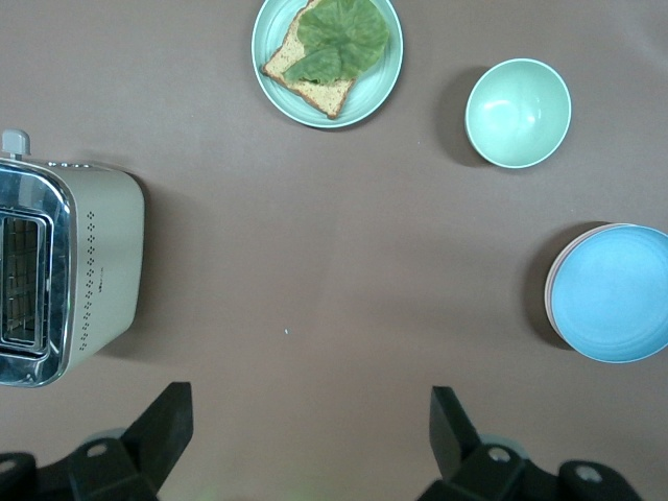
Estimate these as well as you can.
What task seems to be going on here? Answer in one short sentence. The robot seems to be making a sandwich.
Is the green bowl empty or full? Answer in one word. Empty
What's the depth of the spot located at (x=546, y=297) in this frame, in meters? 0.584m.
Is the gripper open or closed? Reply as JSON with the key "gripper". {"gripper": "open"}
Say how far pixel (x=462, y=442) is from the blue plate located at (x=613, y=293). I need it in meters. 0.604m.
